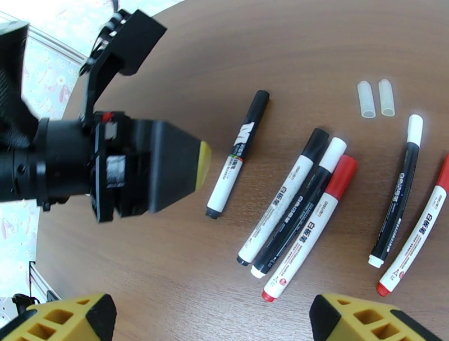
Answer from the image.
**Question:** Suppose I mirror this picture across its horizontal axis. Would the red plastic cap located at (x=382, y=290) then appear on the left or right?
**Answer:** right

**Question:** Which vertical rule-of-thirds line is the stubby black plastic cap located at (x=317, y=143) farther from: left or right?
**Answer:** left

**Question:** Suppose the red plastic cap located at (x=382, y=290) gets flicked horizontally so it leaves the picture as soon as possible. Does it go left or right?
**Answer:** right

